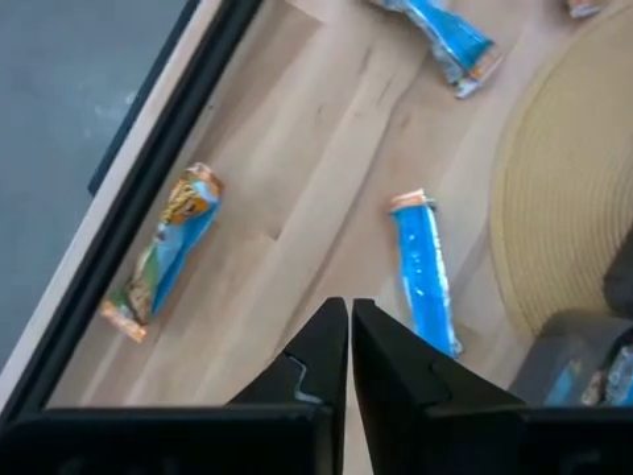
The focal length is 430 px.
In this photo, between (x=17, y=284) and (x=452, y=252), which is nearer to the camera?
(x=452, y=252)

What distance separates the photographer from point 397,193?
0.322 meters

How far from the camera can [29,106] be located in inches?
46.30

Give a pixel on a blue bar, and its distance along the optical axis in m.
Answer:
[423,272], 0.295 m

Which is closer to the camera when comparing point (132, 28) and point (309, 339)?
point (309, 339)

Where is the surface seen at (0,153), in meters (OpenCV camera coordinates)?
(-0.887, -0.235, 1.174)

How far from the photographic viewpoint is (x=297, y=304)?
321 mm

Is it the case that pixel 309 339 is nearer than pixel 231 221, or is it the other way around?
pixel 309 339

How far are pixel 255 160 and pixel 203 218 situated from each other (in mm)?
58

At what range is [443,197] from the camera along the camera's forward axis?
32.2 centimetres

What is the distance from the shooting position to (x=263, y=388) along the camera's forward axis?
62 millimetres

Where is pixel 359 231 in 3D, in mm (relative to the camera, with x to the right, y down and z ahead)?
(32, -4, 322)

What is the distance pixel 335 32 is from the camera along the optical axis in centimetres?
32.4

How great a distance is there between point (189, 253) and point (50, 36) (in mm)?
1220

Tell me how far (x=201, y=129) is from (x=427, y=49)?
0.182 m

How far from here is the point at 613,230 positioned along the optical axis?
12.59 inches

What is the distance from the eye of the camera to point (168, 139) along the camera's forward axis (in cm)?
31.0

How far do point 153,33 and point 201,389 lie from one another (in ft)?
3.770
